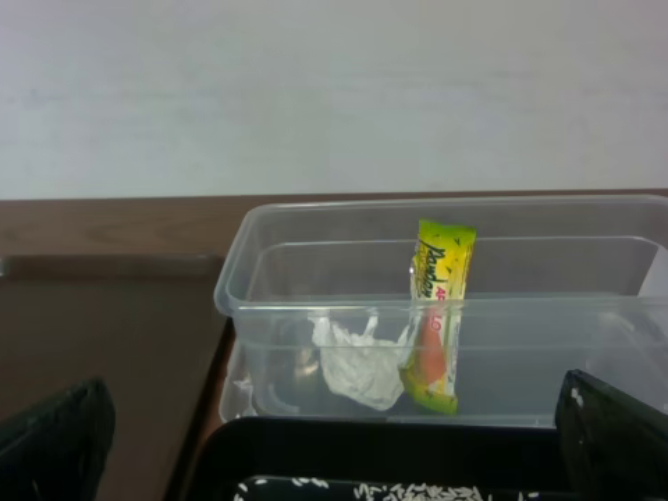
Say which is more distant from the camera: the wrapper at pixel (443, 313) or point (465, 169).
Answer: Point (465, 169)
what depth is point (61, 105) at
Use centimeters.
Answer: 57.5 cm
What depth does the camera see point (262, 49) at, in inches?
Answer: 21.0 in
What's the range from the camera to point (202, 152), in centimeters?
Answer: 59.9 cm
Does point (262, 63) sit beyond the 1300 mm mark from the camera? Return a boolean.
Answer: False
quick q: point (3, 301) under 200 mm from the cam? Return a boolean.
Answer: False
